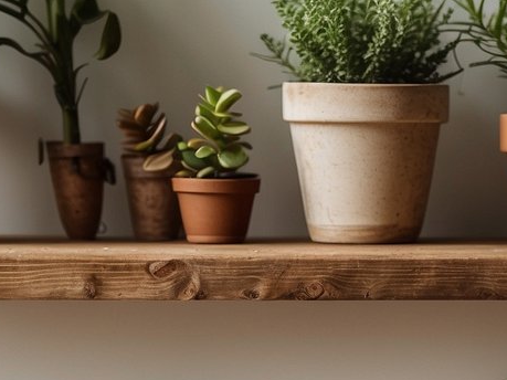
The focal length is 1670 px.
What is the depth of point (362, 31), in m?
1.495
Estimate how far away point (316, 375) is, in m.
1.611
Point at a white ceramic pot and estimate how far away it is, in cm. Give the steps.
Position in the image: (365, 157)
Edge pixels: (362, 85), (367, 243)
Size in pixels = sqrt((367 - 362)^2 + (243 - 85)^2) = 158 px
True size ≈ 14.1 cm
Distance from the camera = focal length * true size / size in pixels = 1670 * 14.1 / 158 = 149.0 cm
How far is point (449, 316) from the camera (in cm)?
160.9
